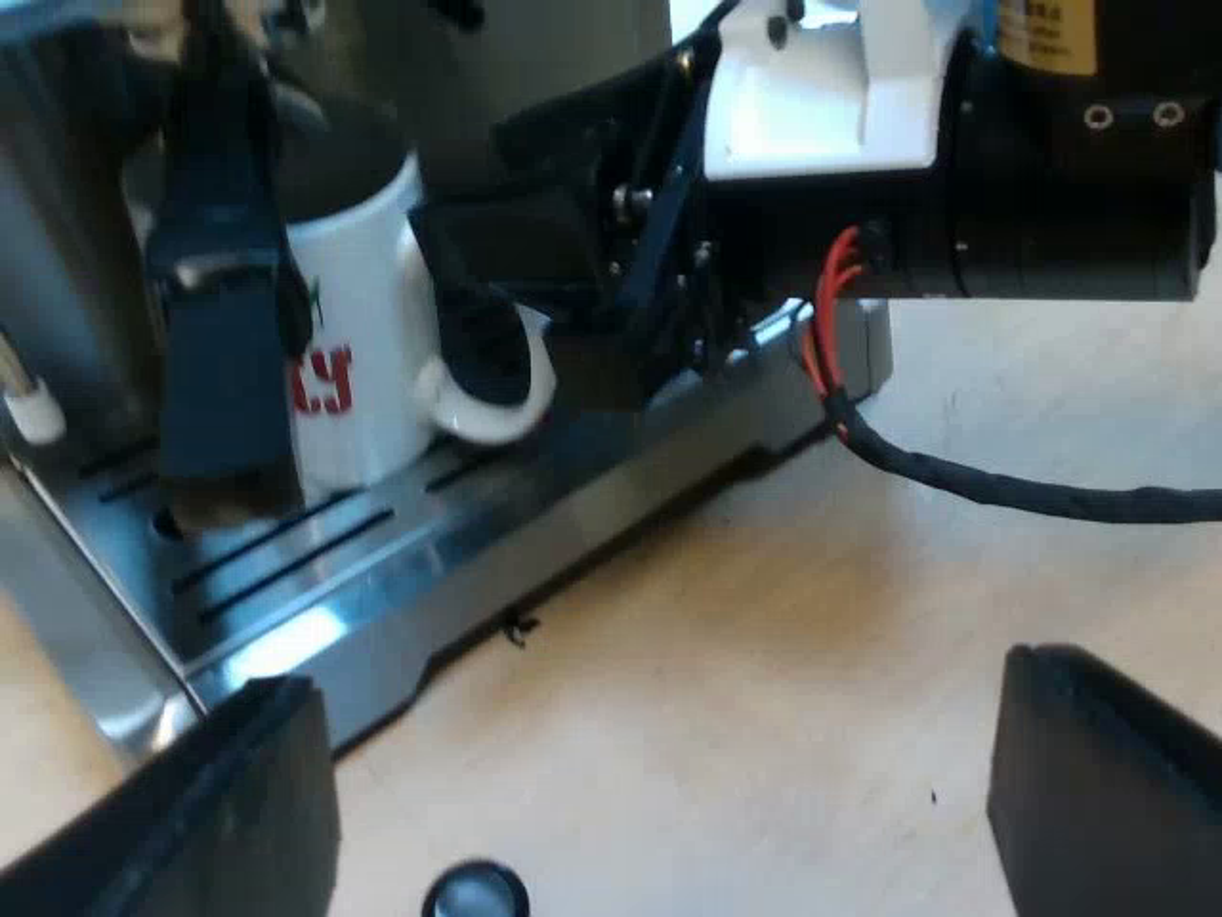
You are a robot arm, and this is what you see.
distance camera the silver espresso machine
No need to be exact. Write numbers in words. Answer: thirty-three centimetres
